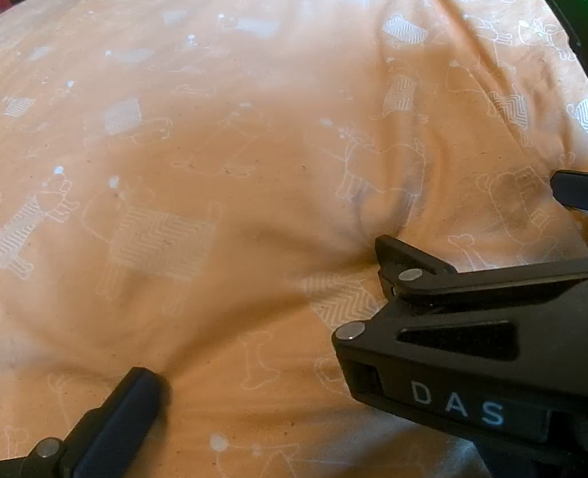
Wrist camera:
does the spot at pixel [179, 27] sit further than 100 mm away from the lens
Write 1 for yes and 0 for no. 1
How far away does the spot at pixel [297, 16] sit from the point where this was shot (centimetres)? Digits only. 21.0
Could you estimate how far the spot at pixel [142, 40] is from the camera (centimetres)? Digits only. 20.9
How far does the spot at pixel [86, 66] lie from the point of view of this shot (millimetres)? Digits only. 200
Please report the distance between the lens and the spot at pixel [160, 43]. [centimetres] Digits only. 20.6
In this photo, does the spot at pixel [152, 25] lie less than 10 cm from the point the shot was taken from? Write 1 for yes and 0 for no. 0
